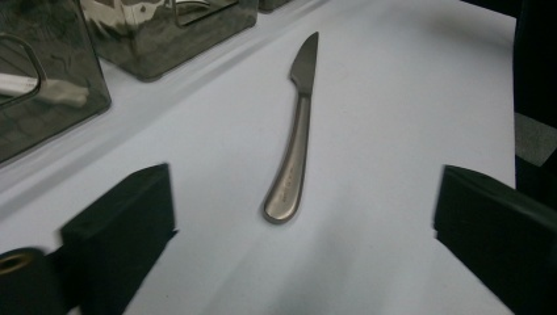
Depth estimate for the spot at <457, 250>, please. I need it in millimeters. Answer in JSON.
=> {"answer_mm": 79}
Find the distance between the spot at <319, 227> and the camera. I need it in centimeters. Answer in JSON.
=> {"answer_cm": 15.6}
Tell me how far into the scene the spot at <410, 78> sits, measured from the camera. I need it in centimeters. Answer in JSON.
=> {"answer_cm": 27.7}
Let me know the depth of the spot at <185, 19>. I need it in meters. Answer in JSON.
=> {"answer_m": 0.212}
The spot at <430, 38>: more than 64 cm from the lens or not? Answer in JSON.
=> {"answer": false}
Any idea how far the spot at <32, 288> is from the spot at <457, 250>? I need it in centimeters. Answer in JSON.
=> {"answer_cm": 9.7}
